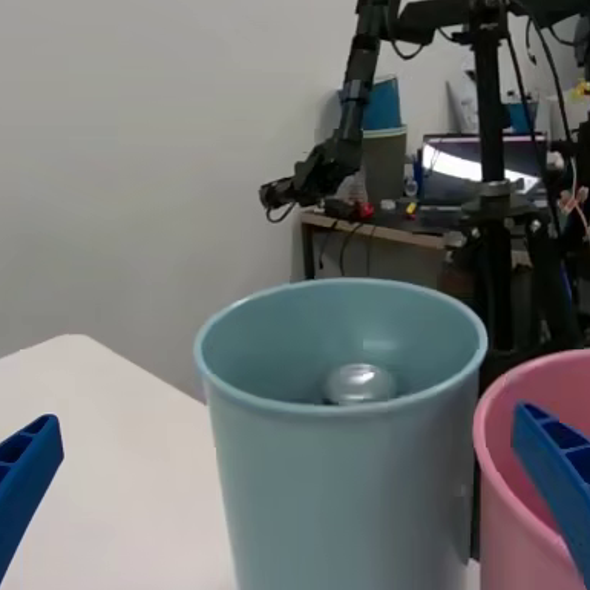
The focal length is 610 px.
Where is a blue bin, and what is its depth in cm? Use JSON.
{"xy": [336, 527], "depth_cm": 29.6}
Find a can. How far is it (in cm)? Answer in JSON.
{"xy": [360, 382], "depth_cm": 40.4}
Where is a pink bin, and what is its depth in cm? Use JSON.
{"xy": [550, 558], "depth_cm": 19.3}
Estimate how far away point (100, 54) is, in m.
1.40
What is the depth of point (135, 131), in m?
1.50
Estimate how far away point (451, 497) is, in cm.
31.0
